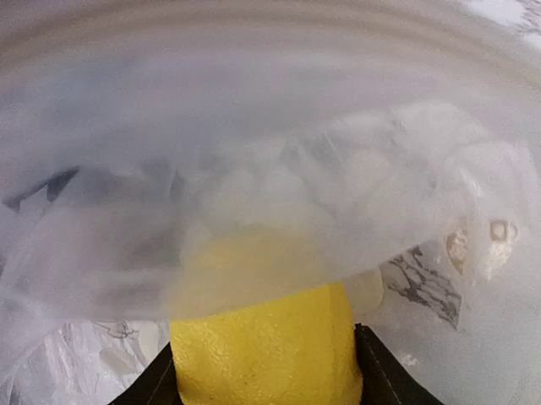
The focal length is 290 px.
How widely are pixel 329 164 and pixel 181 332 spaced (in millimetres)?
105

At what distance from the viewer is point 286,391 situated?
2.50 inches

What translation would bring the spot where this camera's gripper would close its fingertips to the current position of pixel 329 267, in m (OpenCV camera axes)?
(0.028, -0.022, 0.032)

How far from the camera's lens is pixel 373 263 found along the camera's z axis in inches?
4.50

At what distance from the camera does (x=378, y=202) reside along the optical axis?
122mm

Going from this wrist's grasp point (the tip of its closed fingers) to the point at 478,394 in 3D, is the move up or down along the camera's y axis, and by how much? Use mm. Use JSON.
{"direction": "down", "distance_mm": 20}

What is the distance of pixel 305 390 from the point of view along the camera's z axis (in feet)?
0.21

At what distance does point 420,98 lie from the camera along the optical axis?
0.403ft

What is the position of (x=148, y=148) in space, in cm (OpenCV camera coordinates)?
(-7.6, -3.5, 18.0)

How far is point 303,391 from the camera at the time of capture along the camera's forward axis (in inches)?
2.51

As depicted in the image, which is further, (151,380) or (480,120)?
(480,120)

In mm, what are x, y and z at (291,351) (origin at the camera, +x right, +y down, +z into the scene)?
(7, 38, 67)

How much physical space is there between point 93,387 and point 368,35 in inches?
13.89

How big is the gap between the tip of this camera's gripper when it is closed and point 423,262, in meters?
0.07

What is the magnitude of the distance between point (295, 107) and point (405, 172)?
3.01 inches

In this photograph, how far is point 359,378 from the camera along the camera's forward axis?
0.249 ft

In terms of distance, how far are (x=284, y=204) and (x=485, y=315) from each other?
0.11 metres

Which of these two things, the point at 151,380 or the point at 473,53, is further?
the point at 473,53

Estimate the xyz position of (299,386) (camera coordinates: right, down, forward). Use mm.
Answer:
(9, 48, 64)

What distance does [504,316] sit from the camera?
0.247 feet

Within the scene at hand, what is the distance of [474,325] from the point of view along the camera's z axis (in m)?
0.08

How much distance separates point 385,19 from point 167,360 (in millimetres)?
208

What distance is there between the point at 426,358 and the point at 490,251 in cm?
4.8

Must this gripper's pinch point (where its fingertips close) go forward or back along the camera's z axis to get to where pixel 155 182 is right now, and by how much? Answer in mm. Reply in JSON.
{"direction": "forward", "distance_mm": 83}

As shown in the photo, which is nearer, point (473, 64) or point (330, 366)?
point (330, 366)
